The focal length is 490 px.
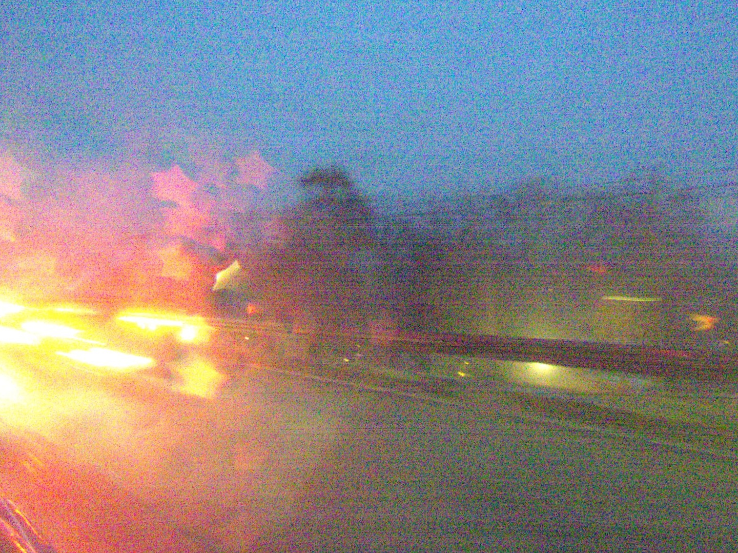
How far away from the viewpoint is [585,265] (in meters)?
46.1

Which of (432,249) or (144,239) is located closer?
(144,239)

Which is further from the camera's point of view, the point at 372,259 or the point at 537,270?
the point at 537,270

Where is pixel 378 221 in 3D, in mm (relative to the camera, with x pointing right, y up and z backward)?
(696, 3711, -33834)

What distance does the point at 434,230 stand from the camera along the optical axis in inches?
2214

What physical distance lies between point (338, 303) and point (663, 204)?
34817 millimetres

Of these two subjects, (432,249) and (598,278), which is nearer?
(598,278)

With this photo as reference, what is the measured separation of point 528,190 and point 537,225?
3813mm

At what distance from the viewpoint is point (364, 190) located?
35.5 metres

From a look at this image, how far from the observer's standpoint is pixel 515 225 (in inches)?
2027

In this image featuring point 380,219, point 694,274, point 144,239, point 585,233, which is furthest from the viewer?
point 585,233

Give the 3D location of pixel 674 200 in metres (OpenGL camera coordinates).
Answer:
(29.99, 7.30, -45.94)

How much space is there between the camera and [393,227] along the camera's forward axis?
5456 cm

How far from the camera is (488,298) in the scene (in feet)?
154

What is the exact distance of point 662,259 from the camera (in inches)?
1737

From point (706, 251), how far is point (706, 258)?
2.31 ft

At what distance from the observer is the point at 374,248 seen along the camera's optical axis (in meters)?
32.9

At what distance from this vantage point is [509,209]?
153 feet

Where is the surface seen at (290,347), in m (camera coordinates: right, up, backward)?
(-1.52, -1.35, -9.65)

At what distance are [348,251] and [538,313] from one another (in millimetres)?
27356

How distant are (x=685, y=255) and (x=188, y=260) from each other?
53.4 metres

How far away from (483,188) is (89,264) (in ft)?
138

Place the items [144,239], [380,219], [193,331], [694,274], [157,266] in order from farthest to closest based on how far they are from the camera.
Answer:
[157,266] → [694,274] → [380,219] → [144,239] → [193,331]
